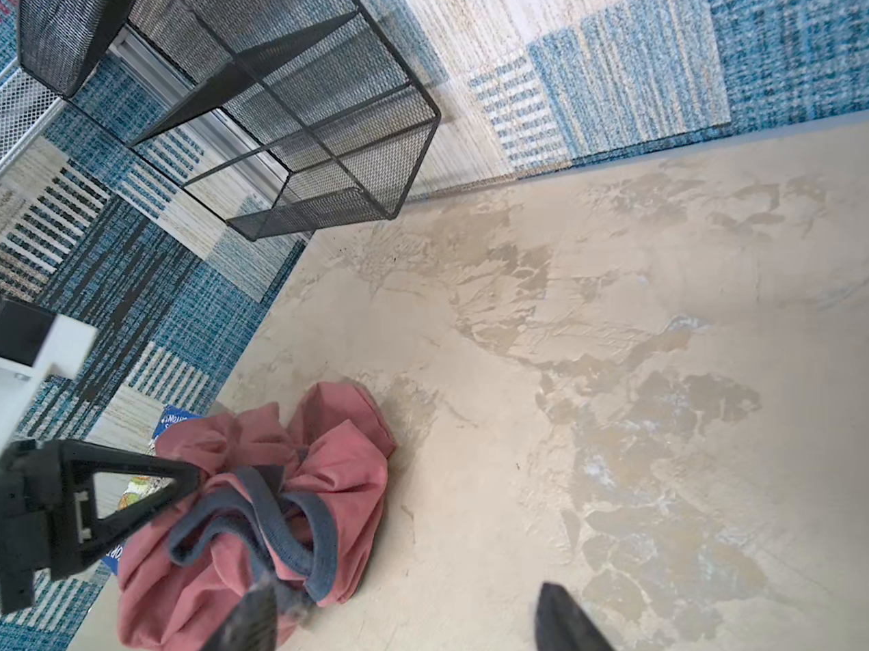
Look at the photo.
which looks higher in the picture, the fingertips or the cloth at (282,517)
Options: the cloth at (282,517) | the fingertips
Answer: the cloth at (282,517)
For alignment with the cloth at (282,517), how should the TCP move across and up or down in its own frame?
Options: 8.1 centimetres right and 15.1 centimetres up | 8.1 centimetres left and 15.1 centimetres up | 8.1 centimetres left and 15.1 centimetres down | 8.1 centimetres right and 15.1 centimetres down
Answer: 8.1 centimetres left and 15.1 centimetres down
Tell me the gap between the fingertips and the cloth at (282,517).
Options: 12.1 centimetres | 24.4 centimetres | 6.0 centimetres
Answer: 24.4 centimetres
